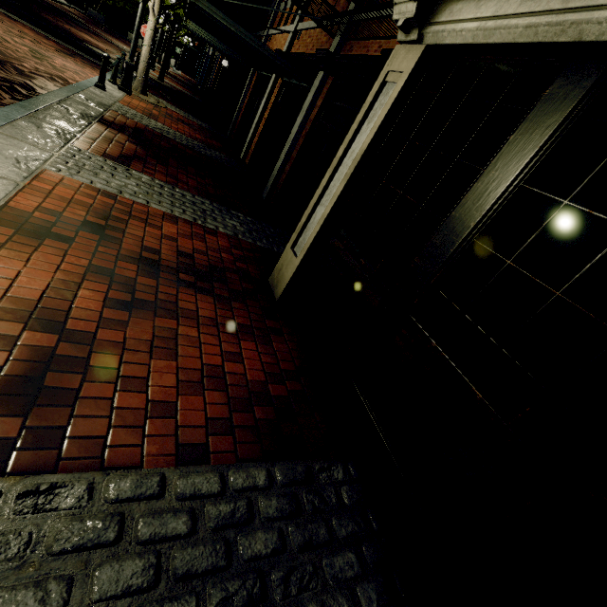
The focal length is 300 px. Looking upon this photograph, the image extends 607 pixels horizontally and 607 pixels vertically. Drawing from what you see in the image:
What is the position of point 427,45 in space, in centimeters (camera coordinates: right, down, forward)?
(111, -231, 272)

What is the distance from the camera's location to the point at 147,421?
196cm

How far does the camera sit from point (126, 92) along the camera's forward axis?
32.1ft

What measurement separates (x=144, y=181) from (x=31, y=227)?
244 cm

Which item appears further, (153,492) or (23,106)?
(23,106)

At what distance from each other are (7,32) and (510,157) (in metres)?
14.0

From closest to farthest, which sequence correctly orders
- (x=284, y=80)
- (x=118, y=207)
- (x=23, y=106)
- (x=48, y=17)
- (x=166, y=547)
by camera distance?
(x=166, y=547) → (x=118, y=207) → (x=23, y=106) → (x=284, y=80) → (x=48, y=17)

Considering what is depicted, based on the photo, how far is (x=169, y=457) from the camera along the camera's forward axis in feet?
6.08

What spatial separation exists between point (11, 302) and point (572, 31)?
3892mm

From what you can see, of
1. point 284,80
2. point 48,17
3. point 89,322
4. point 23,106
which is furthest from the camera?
point 48,17

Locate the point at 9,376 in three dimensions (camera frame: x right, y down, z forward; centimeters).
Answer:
(-172, 43, 178)

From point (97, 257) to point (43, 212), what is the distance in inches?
31.9

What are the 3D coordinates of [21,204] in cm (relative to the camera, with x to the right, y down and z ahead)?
(-280, -98, 302)

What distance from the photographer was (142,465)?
1760 millimetres

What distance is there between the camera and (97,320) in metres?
2.38

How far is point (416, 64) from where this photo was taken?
2781 millimetres

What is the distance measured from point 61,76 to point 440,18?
10.0 metres

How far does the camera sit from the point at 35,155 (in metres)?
3.86

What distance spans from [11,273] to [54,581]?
2.13m

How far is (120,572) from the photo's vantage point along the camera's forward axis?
53.4 inches

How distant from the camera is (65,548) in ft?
4.36

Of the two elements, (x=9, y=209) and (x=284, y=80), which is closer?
(x=9, y=209)

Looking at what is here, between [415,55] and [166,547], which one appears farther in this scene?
[415,55]
